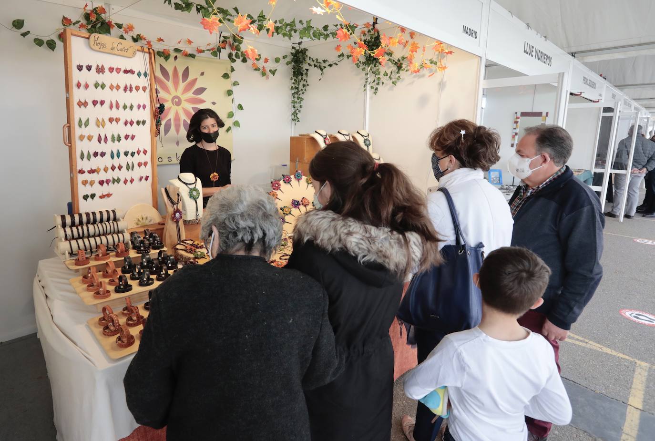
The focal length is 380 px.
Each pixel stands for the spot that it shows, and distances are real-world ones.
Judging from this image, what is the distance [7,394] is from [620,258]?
6.34m

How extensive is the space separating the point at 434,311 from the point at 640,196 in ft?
40.7

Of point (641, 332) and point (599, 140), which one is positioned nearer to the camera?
point (641, 332)

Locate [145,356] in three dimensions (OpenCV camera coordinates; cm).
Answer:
(-42, 32, 88)

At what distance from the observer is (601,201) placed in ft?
21.6

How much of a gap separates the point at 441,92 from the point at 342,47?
5.24ft

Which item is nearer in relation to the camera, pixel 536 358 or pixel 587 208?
pixel 536 358

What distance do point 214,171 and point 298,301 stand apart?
8.26 ft

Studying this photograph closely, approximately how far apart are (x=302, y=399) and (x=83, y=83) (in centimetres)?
240

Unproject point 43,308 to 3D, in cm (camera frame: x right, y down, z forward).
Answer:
(-136, 42, 182)

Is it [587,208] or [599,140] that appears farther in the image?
[599,140]

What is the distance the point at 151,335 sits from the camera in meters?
0.87

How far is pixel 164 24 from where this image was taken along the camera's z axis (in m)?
4.08

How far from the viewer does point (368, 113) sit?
5.01 m

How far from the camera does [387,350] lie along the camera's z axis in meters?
1.25

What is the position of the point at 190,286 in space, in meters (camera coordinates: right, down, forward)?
(-0.30, 0.15, 0.85)

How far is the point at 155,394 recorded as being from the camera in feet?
2.96

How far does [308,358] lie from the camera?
3.20 ft

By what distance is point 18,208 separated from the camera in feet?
10.5

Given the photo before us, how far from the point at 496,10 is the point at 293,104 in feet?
9.95

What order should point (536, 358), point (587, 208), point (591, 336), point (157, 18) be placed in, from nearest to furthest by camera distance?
point (536, 358) < point (587, 208) < point (591, 336) < point (157, 18)

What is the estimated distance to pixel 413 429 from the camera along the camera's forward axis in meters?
1.94

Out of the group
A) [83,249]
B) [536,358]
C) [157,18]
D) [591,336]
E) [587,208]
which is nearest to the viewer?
[536,358]
